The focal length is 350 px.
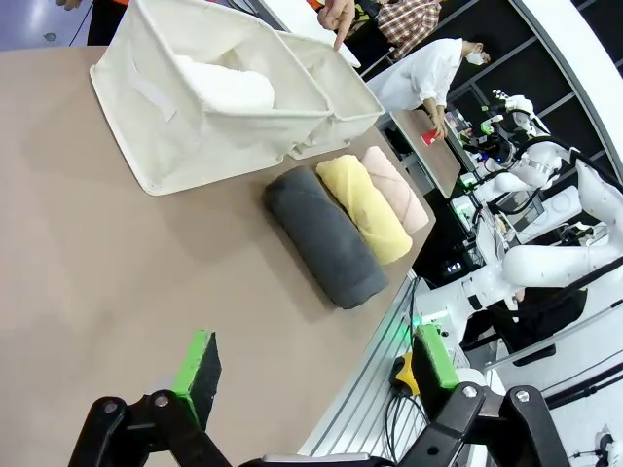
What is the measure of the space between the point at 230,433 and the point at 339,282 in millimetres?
241

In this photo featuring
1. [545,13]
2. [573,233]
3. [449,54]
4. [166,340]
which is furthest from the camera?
[545,13]

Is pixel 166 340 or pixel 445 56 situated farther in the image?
pixel 445 56

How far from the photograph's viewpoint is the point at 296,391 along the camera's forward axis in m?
0.385

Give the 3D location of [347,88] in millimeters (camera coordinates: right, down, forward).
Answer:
(87, -361, 789)

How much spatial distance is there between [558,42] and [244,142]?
13.904 feet

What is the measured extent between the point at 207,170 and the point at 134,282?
0.176 metres

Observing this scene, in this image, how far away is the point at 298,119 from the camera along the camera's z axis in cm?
44.3

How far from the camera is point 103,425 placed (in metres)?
0.076

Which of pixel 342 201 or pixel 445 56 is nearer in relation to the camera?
pixel 342 201

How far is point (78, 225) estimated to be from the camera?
0.288 metres

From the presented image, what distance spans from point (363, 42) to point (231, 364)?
12.830 ft

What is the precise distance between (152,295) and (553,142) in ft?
3.720

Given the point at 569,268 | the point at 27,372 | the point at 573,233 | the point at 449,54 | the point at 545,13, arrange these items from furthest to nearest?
the point at 545,13 → the point at 449,54 → the point at 573,233 → the point at 569,268 → the point at 27,372

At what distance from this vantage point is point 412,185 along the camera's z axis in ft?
3.517

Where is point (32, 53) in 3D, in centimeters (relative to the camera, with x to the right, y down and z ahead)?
(-36.0, -24.1, 30.6)

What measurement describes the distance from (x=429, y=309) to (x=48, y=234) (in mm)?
957

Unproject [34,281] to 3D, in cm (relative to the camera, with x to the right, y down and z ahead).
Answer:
(-23.4, 3.6, 23.4)

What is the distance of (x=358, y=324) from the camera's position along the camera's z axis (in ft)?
1.743

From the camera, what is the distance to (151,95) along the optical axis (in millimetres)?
330

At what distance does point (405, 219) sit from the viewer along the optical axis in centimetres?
78.9

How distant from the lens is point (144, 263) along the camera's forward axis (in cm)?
32.6

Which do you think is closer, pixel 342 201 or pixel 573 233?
pixel 342 201
